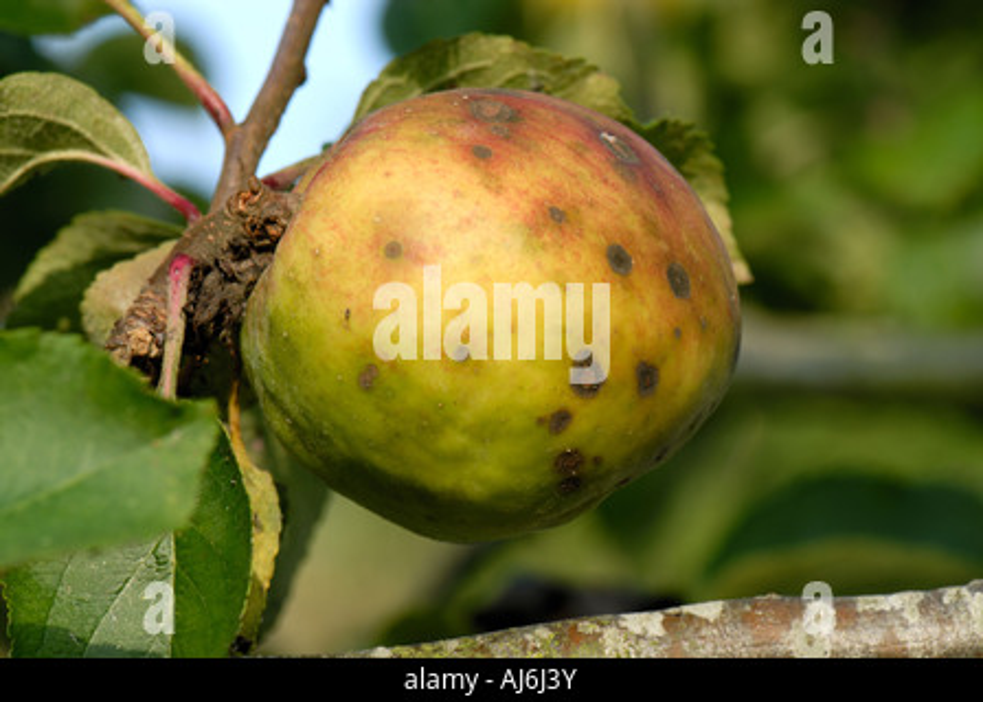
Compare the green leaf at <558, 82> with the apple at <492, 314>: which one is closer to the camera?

the apple

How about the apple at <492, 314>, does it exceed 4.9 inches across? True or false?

false

